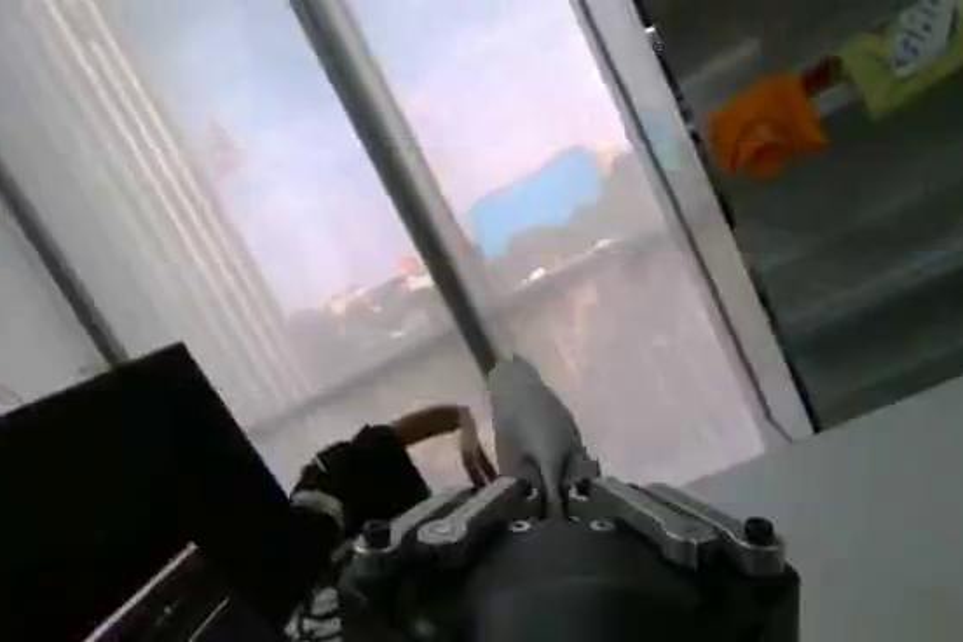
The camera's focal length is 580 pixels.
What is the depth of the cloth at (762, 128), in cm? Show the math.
True size ≈ 15.4 cm
Endpoints: (743, 93), (784, 167)
Apparent size = √((784 - 743)² + (167 - 93)²) = 85 px
Depth = focal length · true size / apparent size = 580 · 15.4 / 85 = 105.1 cm
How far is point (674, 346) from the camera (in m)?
1.752
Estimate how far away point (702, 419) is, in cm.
179.5
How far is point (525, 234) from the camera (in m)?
1.757
